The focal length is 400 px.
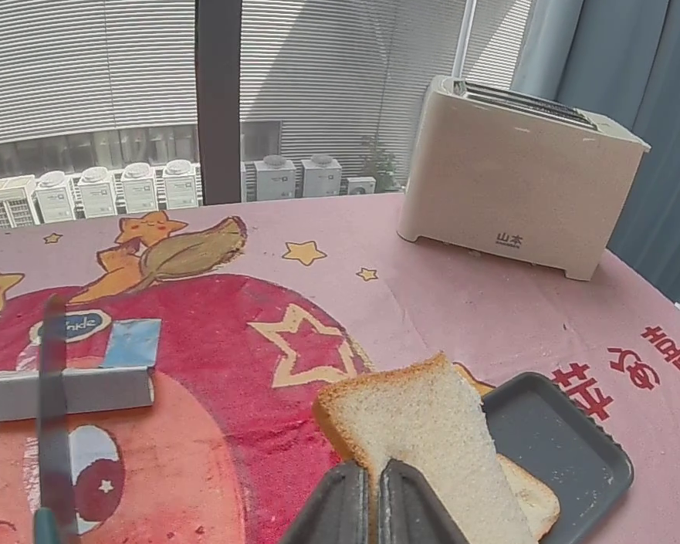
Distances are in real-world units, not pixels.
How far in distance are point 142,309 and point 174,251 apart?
0.271 feet

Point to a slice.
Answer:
(426, 440)

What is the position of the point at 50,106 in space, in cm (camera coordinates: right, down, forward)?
(-49.5, -27.7, 57.1)

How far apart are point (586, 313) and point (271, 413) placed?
31.4 cm

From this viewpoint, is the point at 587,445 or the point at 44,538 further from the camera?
the point at 587,445

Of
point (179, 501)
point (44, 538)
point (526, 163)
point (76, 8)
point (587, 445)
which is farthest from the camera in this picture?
point (76, 8)

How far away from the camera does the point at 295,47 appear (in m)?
0.622

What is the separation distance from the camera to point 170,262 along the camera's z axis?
1.176 ft

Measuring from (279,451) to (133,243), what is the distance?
0.265 metres

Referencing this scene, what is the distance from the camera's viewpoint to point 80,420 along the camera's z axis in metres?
0.221

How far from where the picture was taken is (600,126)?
13.62 inches

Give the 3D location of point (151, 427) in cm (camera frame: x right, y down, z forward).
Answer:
(-11.6, 9.5, 22.8)

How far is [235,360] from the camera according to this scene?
279mm

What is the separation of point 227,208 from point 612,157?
40.6cm

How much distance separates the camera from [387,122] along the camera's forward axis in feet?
2.457

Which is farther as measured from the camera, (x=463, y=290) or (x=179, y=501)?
(x=463, y=290)

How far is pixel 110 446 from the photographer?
0.699 feet

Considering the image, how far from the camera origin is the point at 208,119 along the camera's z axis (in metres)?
0.624
